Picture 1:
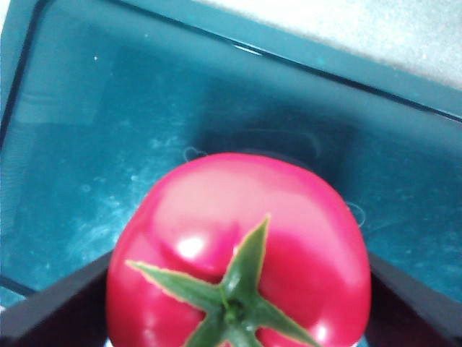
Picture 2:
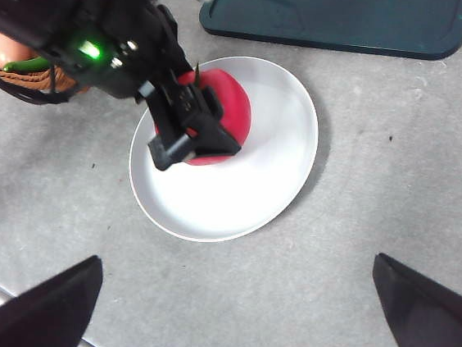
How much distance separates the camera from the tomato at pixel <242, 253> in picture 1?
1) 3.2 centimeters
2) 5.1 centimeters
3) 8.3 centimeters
3) 8.3 centimeters
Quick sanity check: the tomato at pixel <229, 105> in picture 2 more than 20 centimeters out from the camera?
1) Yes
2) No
1) Yes
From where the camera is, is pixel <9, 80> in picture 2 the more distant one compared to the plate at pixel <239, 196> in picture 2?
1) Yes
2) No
1) Yes
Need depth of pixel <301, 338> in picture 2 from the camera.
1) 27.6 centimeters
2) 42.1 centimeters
1) 27.6 centimeters
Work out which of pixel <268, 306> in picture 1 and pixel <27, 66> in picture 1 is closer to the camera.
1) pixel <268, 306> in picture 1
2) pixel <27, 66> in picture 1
1) pixel <268, 306> in picture 1
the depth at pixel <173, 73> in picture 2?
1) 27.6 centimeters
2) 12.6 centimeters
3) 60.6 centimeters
1) 27.6 centimeters
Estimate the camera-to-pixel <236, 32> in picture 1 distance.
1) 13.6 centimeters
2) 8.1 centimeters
1) 13.6 centimeters
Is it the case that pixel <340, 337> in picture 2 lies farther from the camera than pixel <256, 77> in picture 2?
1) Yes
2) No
2) No
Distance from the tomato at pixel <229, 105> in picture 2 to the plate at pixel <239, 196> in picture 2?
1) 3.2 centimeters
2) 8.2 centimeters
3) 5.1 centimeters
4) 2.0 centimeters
2) 8.2 centimeters
